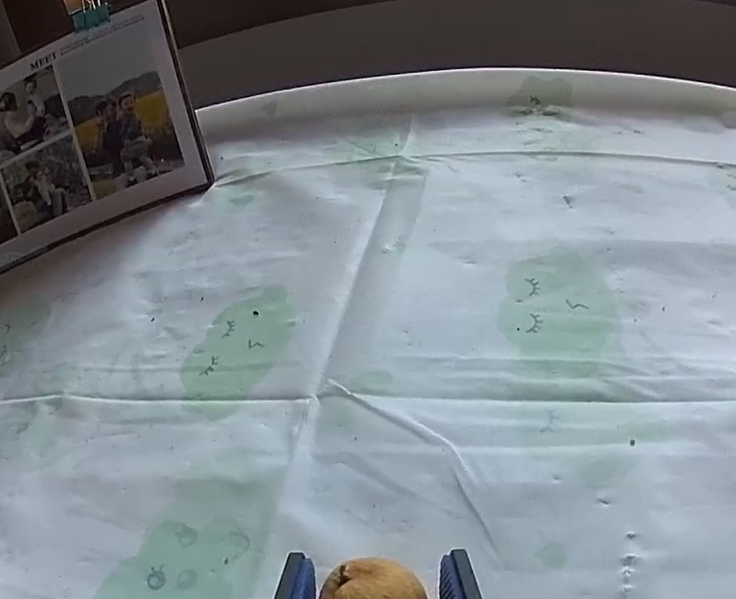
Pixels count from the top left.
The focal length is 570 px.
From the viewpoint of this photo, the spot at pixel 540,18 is 59.5 cm away.
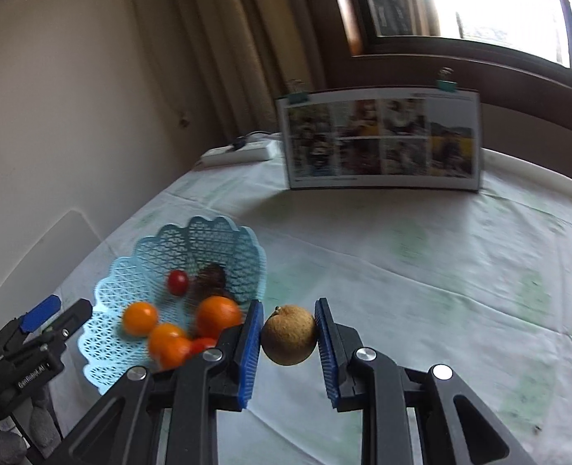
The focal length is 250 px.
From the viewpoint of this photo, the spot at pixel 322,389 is 16.2 cm away.
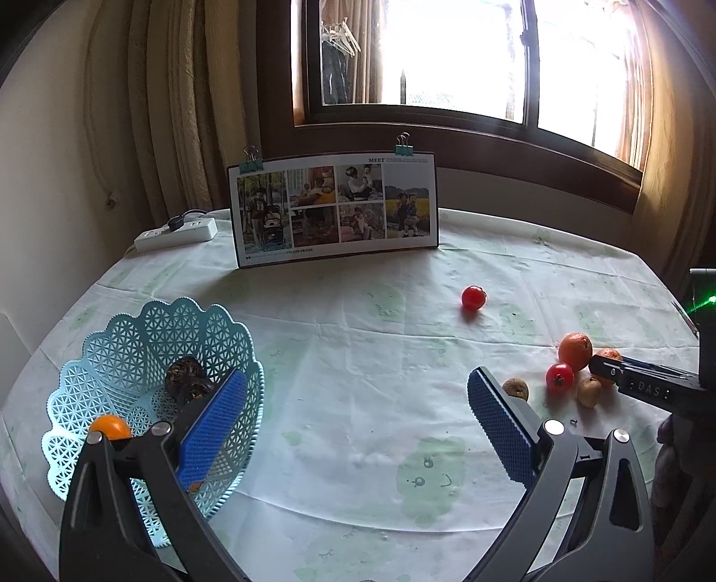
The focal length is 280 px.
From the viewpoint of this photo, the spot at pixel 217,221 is 50.1 cm away.
